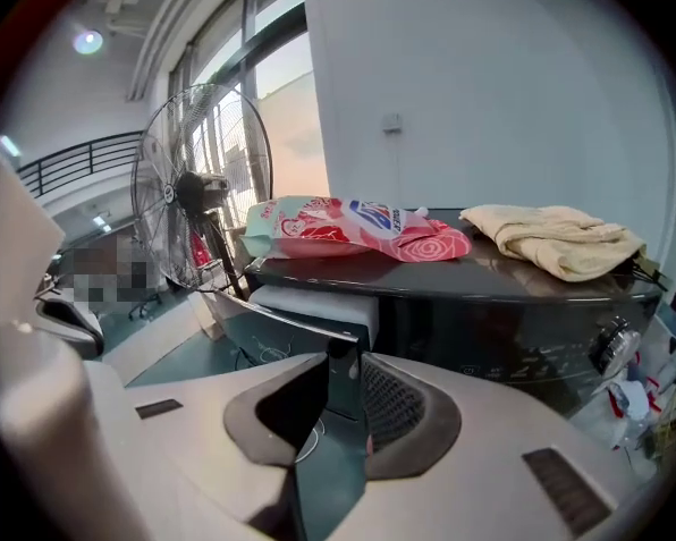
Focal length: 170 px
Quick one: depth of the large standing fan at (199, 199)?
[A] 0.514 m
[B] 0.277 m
A
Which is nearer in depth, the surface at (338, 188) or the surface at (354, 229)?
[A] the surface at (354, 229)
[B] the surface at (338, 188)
A
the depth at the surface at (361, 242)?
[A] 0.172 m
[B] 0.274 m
A
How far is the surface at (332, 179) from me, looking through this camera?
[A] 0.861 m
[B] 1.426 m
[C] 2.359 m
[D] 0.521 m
A
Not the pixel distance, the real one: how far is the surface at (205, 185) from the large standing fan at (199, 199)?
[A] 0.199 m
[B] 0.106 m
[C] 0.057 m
C
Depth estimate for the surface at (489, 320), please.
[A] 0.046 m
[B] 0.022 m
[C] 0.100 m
C
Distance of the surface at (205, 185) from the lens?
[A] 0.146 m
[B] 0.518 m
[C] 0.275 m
B
